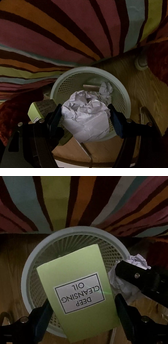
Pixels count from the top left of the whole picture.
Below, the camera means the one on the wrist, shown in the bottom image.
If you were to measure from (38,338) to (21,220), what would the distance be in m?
0.181

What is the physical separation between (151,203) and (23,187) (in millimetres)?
153

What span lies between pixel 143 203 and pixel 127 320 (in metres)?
0.140

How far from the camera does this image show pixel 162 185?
0.082 metres

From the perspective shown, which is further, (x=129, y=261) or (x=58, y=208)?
(x=58, y=208)

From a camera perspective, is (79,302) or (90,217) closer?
(79,302)

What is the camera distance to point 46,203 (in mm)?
125

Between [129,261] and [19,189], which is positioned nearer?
[19,189]

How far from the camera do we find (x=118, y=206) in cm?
14.0

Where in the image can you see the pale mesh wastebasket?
[32, 268]

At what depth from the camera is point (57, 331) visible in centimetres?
20.9

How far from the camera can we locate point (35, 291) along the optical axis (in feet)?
0.780

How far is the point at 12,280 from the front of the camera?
1.230 ft

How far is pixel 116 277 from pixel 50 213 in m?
0.130

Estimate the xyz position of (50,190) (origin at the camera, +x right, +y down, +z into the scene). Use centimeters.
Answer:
(-3.5, -7.4, 10.3)

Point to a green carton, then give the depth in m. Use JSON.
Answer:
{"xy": [81, 290], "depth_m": 0.088}

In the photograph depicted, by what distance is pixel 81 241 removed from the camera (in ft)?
0.925

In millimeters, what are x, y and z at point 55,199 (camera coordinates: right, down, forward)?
(-32, -72, 119)

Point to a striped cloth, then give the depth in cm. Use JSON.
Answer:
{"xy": [47, 186], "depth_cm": 9.4}

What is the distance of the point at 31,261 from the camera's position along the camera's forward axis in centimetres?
18.8
